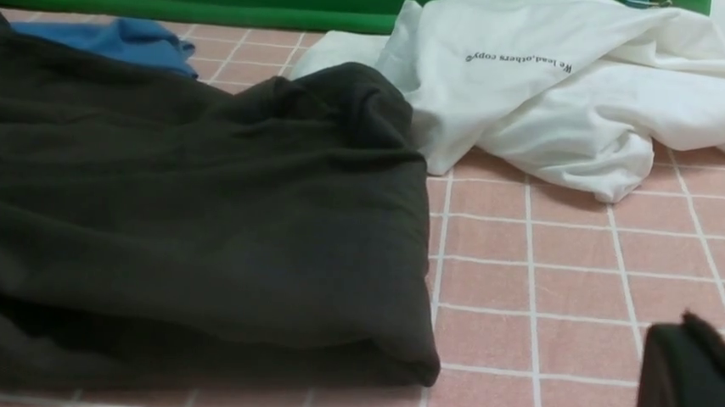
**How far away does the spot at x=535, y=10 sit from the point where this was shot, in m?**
roughly 0.527 meters

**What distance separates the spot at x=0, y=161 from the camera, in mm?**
roughly 437 millimeters

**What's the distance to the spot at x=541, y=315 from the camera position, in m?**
roughly 0.371 meters

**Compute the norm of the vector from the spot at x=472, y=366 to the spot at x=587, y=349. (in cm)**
roughly 5.6 centimeters

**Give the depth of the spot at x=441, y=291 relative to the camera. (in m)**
roughly 0.388 meters

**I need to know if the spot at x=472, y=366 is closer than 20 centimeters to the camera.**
nope

